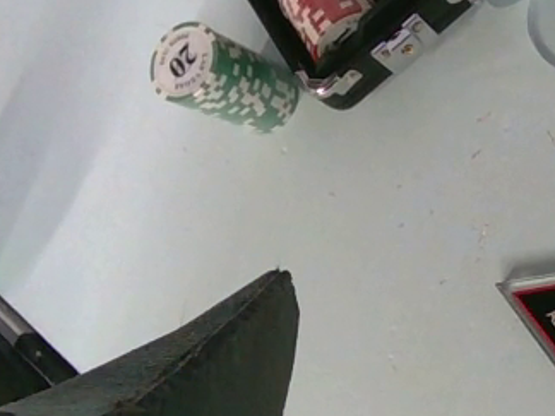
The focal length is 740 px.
Depth of the spot at pixel (17, 21) from the viewer (cm)? -> 55.6
Depth of the spot at pixel (525, 89) from the viewer (cm)? -> 33.3
Depth of the spot at pixel (434, 334) from the viewer (cm)? -> 33.9
